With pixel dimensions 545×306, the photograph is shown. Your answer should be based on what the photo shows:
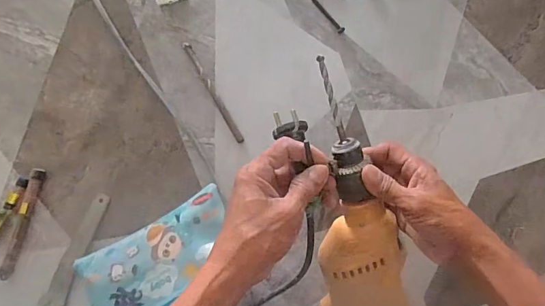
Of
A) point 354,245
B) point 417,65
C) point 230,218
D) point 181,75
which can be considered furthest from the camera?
point 181,75

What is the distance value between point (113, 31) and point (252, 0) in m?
0.18

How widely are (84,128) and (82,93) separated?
45mm

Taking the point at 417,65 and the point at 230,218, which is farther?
the point at 417,65

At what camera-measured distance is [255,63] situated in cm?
50.8

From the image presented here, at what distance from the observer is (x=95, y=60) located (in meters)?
0.54

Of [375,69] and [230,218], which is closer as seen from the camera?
[230,218]

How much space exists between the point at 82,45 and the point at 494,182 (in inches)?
21.54

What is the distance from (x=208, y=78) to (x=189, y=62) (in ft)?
0.11

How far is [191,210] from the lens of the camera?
49.0cm

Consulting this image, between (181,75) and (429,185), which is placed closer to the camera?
(429,185)

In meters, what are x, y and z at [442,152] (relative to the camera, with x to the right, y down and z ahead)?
(0.207, 0.000, 0.461)

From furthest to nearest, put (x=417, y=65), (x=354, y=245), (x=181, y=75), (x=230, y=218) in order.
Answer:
1. (x=181, y=75)
2. (x=417, y=65)
3. (x=354, y=245)
4. (x=230, y=218)

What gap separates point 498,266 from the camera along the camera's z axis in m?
0.32

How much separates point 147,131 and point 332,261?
0.940ft

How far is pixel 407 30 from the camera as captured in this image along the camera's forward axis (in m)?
0.48

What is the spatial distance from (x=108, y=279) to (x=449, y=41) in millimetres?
491

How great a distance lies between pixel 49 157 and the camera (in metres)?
0.55

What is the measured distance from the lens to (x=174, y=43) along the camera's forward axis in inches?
20.49

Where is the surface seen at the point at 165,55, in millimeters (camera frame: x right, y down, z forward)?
(-133, -125, 524)

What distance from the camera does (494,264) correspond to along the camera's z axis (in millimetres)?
320

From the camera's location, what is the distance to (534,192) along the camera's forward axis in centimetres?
44.0

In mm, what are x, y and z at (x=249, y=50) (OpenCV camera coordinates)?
(-27, -131, 509)
